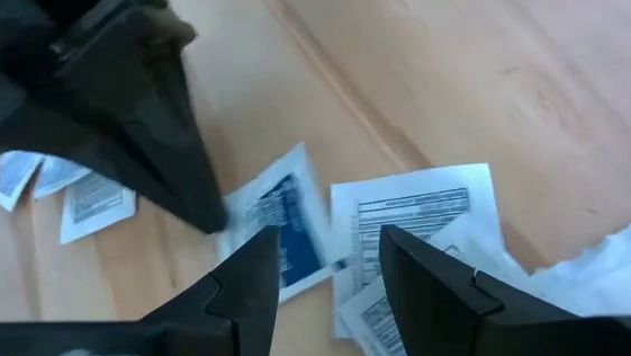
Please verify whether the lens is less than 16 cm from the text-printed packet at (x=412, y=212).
Yep

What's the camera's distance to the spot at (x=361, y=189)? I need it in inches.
Approx. 4.9 in

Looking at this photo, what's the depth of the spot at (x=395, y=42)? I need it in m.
Approx. 0.139 m

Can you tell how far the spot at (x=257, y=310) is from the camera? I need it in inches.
Approx. 2.8 in

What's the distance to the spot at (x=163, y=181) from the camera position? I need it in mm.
Approx. 131 mm

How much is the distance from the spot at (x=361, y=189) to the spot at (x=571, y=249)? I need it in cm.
Approx. 6.1 cm

